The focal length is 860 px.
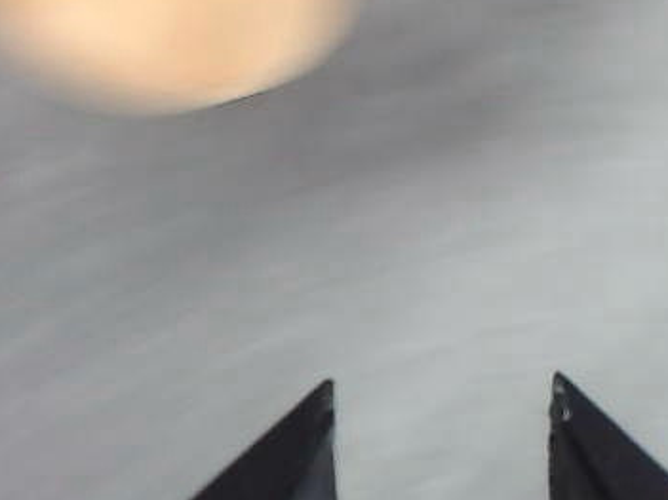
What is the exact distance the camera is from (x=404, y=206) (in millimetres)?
378

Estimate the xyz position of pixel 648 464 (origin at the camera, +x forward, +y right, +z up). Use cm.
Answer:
(9.4, 3.5, -2.4)

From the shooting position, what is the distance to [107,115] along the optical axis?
0.339 metres

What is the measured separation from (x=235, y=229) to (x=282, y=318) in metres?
0.040

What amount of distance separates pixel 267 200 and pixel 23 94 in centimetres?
9.6

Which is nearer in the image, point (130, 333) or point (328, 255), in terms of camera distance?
point (130, 333)

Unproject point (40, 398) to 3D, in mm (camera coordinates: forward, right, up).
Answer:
(314, -98, -50)

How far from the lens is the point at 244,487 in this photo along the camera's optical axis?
96 mm

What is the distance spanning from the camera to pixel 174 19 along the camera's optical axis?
13.45 inches

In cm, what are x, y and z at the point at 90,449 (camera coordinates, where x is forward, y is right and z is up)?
(31.6, -8.2, -6.8)

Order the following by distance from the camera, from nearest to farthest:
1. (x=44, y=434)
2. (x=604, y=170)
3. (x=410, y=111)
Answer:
(x=44, y=434), (x=410, y=111), (x=604, y=170)

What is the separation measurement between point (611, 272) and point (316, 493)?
1.114 ft

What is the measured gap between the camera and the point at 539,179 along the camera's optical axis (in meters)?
0.408

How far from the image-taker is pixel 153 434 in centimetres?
32.4

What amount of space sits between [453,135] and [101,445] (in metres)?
0.196

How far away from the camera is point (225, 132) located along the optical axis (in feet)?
1.164

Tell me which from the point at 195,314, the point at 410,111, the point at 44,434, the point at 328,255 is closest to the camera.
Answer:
the point at 44,434

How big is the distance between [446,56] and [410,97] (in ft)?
0.102

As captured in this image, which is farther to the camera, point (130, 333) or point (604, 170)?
point (604, 170)

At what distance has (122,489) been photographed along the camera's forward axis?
317 mm

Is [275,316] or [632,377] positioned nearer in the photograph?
[275,316]

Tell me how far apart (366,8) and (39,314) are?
0.189 m

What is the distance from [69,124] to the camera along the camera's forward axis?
1.094ft
